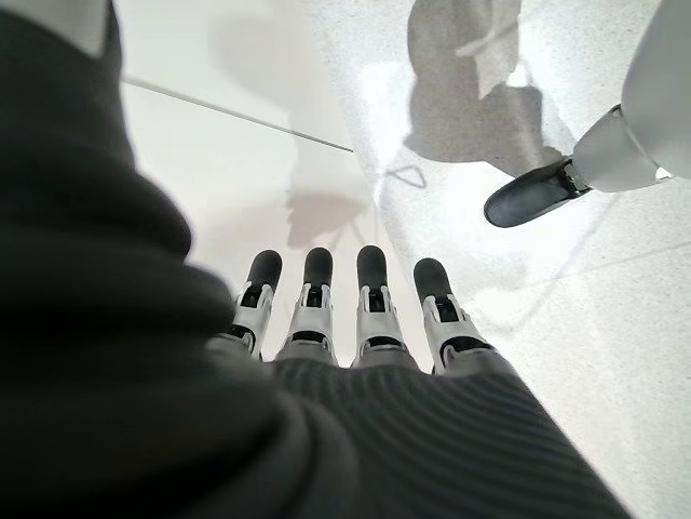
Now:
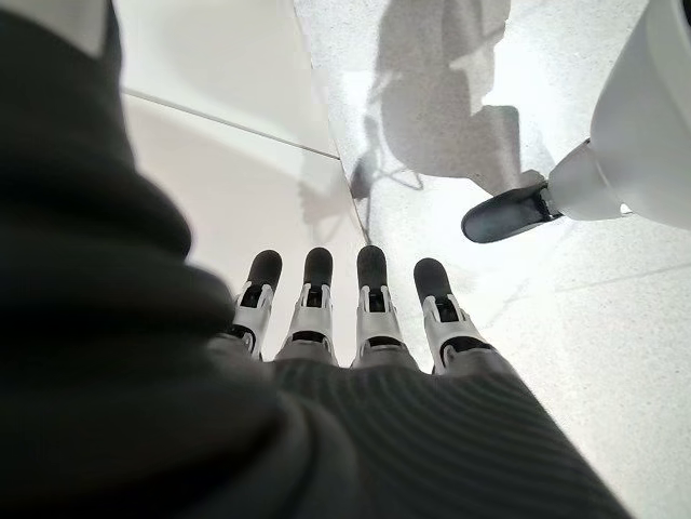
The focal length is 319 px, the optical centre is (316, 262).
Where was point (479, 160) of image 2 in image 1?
[498, 142]
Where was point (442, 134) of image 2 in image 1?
[457, 119]
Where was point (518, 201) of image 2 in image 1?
[542, 180]
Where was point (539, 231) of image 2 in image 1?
[567, 209]
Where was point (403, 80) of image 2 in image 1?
[413, 67]
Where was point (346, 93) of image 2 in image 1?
[356, 86]
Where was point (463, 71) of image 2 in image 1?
[474, 54]
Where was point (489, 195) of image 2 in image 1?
[510, 177]
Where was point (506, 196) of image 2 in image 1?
[529, 176]
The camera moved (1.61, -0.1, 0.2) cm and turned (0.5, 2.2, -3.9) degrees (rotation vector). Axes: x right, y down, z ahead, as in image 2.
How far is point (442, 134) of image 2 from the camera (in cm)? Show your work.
In image 1: (457, 119)
Lens distortion: small
Corrected for the turn = (457, 119) rotated by (-0.5, -2.2, 3.9) degrees = (451, 134)
Disparity in x = 451 - 442 = 9 px, too small to triangulate
Depth ≈ 50.2 cm
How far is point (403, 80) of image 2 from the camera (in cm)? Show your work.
In image 1: (413, 67)
Lens distortion: small
Corrected for the turn = (413, 67) rotated by (-0.5, -2.2, 3.9) degrees = (412, 80)
Disparity in x = 412 - 403 = 9 px, too small to triangulate
Depth ≈ 50.4 cm
